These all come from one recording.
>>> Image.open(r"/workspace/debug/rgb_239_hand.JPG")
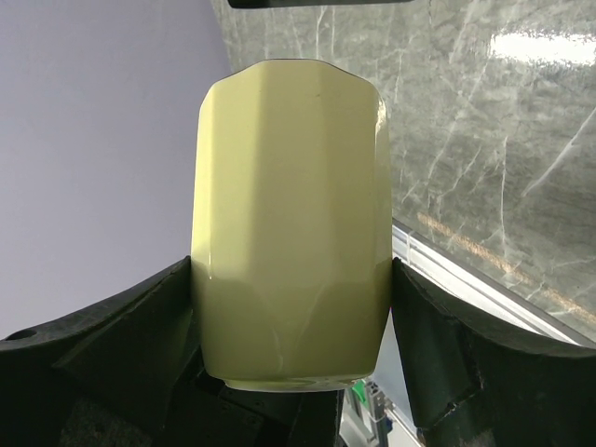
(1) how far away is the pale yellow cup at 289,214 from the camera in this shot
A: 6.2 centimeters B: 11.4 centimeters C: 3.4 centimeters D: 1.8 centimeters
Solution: B
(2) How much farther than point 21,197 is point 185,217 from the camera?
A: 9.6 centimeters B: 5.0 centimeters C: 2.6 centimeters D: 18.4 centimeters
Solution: D
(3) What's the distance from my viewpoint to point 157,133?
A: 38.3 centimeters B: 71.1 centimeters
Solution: B
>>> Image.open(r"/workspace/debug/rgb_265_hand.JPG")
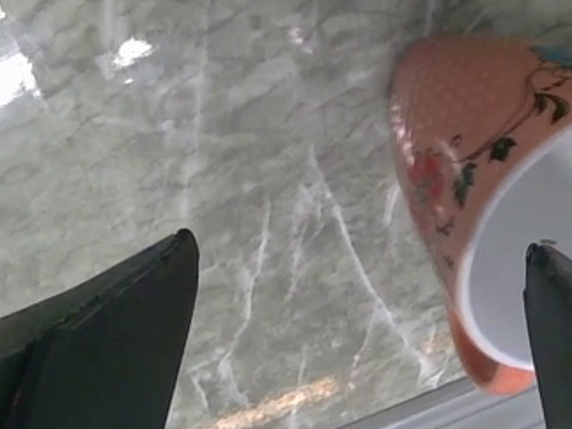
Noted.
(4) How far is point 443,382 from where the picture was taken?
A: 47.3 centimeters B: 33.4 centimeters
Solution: B
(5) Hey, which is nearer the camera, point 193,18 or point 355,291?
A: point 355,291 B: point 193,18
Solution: B
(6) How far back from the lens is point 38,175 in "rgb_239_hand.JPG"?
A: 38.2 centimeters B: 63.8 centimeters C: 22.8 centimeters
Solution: B
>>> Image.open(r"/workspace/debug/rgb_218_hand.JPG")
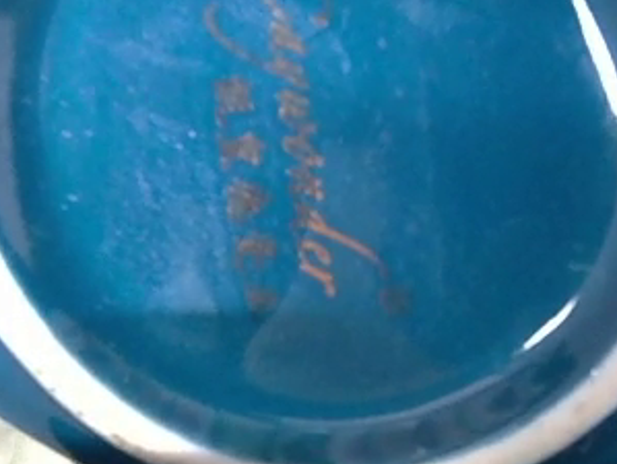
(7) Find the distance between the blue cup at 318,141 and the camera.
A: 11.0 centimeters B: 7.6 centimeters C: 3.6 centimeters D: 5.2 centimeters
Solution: B
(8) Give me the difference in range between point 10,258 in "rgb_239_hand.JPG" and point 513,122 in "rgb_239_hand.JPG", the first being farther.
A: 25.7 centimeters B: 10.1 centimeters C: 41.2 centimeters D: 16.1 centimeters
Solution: C
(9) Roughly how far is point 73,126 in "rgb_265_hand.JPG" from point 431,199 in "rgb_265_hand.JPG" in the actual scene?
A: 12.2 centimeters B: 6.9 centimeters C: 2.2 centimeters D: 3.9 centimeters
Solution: A
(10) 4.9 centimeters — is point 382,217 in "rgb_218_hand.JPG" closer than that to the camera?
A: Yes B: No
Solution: B
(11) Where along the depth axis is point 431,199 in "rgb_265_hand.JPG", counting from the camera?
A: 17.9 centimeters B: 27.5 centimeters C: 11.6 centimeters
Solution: A
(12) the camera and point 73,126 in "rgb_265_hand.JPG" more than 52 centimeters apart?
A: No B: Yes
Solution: A
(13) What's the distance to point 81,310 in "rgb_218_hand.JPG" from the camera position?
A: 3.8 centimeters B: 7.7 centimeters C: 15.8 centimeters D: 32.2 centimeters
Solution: B
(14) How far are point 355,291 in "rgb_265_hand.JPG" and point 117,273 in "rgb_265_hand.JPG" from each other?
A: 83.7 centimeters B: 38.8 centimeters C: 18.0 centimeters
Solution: C
